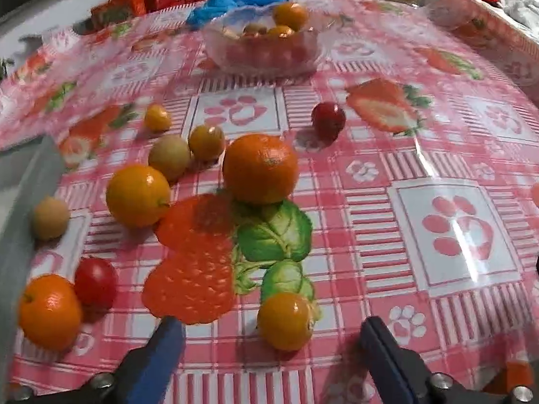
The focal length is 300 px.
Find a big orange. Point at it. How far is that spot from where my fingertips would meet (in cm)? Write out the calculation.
Where the fingertips would meet: at (269, 319), depth ≈ 13.1 cm
Big orange: at (260, 172), depth ≈ 14.1 cm
Forward = object depth - fingertip depth = 14.1 - 13.1 = 1.0 cm
Right of the fingertips ≈ -0.4 cm
Down from the fingertips ≈ -6.7 cm
Distance = √(forward² + right² + down²) = √(1.0² + (-0.4)² + (-6.7)²) = 6.8 cm
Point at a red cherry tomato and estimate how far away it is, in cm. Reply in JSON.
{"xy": [95, 274], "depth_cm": 12.4}
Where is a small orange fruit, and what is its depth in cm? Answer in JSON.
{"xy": [49, 307], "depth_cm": 10.6}
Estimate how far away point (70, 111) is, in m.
0.25
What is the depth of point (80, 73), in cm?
31.6
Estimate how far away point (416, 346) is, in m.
0.12
